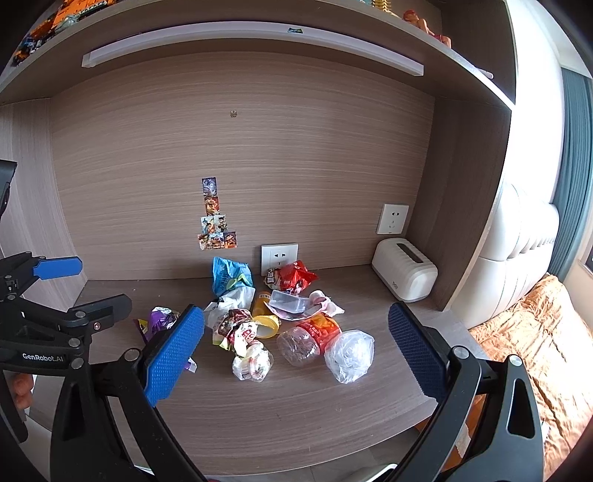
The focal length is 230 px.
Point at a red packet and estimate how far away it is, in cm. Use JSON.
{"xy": [293, 279], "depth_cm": 47.4}
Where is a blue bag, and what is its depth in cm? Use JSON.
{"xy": [230, 276], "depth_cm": 43.4}
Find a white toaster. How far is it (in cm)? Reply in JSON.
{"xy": [404, 269], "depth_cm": 47.4}
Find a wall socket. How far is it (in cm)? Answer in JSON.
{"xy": [279, 258], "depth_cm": 53.0}
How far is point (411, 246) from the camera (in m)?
0.547
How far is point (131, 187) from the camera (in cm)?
36.4
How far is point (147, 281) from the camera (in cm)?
47.4
